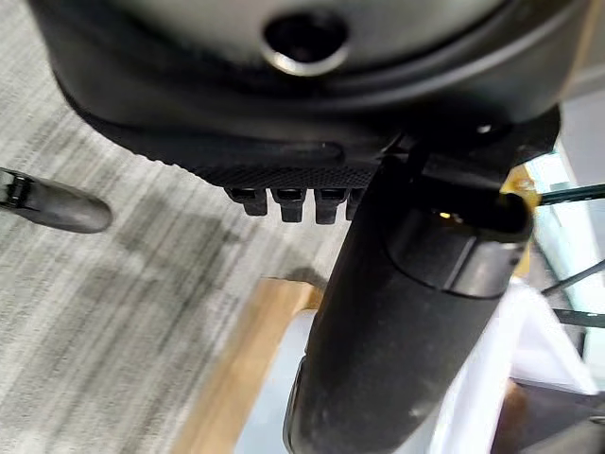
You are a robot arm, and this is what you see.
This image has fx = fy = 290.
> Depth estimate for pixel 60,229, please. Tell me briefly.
17.2 inches or so.
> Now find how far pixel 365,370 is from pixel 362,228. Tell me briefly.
Around 1.3 inches, point to point.
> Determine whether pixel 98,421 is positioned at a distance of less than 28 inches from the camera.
yep
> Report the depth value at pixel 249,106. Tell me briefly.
Roughly 2.1 inches from the viewpoint.
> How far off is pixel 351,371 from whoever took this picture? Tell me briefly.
Maybe 2.7 inches.
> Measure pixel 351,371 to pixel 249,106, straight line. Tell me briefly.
Around 2.4 inches, point to point.
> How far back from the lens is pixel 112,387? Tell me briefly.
Somewhere near 18.0 inches.
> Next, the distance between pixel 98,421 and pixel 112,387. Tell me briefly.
Estimated: 2.0 inches.
